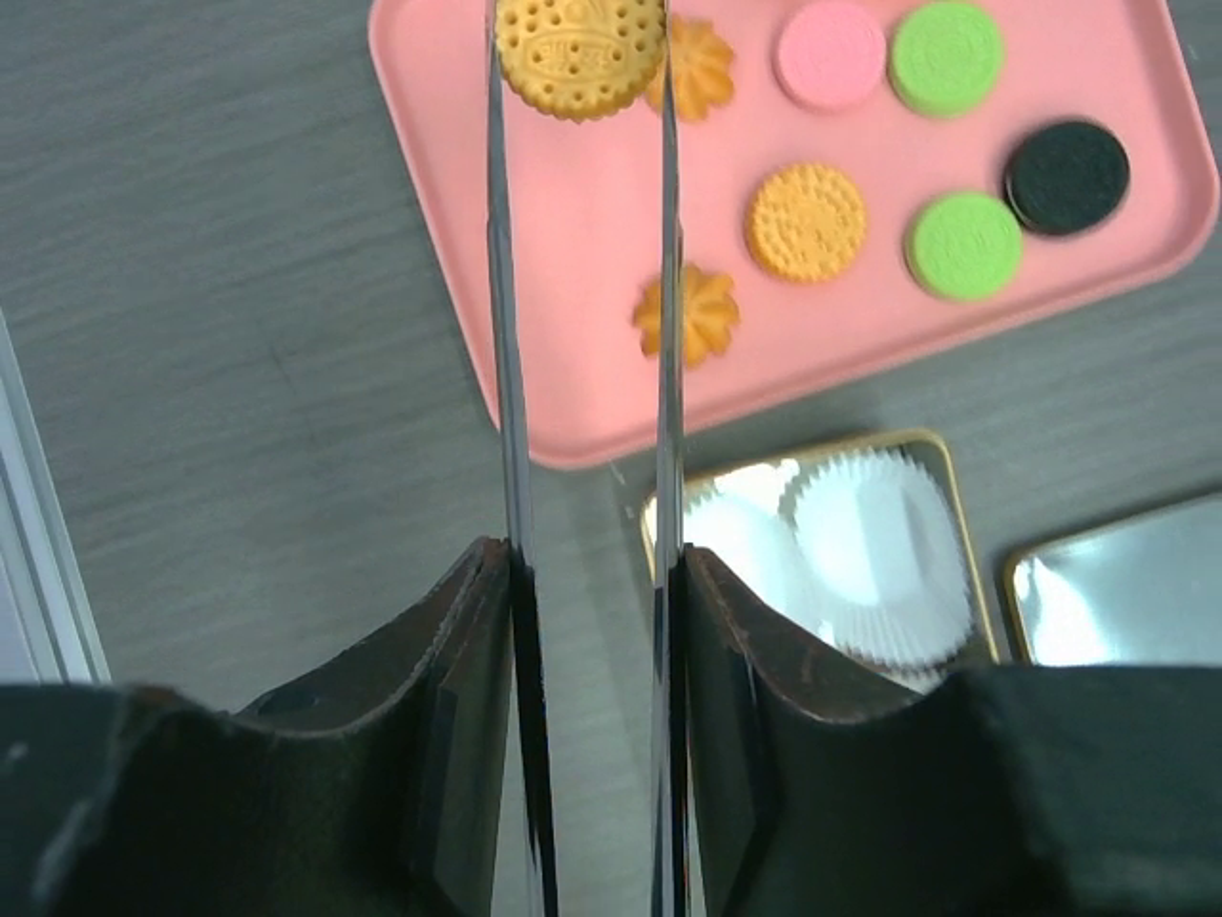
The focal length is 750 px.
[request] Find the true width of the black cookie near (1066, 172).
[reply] 4.8 cm
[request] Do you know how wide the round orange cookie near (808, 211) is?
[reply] 4.7 cm
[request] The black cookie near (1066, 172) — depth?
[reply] 29.6 cm
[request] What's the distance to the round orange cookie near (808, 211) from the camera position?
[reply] 30.1 cm
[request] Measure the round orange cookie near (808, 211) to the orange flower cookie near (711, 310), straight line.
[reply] 5.6 cm
